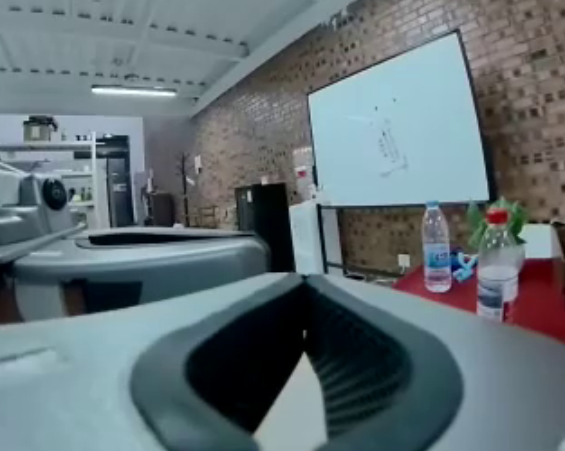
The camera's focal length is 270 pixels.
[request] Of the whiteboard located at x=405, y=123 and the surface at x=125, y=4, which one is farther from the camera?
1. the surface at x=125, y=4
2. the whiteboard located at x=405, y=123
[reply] 1. the surface at x=125, y=4
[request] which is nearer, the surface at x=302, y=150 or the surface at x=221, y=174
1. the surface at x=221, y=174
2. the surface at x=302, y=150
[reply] 2. the surface at x=302, y=150
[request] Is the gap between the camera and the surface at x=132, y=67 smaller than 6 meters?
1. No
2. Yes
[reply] 2. Yes
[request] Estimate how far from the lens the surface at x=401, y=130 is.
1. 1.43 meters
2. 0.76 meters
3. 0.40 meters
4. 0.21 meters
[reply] 1. 1.43 meters
